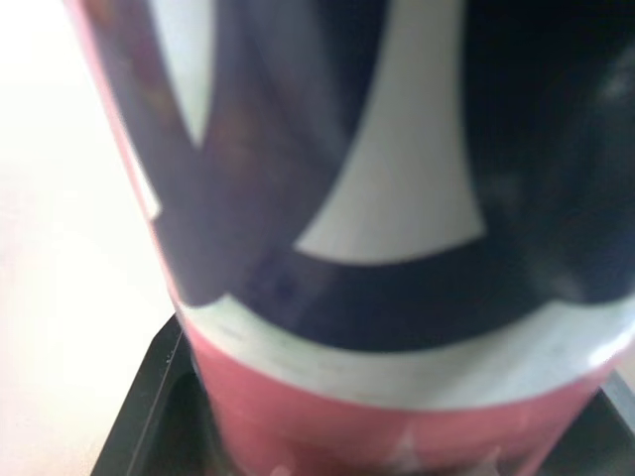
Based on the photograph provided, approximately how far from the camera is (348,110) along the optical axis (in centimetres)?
4.5

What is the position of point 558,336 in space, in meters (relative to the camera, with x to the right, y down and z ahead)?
(0.040, 0.017, 0.065)

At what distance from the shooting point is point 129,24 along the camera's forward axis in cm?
5.4

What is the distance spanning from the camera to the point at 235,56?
0.152ft

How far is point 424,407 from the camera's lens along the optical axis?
0.061 m

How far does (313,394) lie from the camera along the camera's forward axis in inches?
2.41

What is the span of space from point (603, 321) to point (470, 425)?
3.9cm

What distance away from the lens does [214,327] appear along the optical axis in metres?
0.065

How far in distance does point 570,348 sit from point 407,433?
1.33 inches

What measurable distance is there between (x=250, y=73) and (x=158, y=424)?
5.3cm

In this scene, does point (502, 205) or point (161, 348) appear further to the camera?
point (161, 348)

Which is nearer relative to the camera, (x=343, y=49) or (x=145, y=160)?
(x=343, y=49)

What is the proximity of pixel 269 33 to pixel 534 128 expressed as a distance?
1.29 inches

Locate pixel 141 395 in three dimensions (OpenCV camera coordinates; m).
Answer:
(-0.029, 0.026, 0.063)

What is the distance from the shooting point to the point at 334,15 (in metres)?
0.043

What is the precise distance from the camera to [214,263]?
61 millimetres

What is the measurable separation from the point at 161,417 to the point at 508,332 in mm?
55

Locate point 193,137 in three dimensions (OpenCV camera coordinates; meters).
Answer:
(-0.017, -0.014, 0.054)

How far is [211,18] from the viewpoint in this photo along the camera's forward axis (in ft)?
0.149

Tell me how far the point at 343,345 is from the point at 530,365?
0.031 m
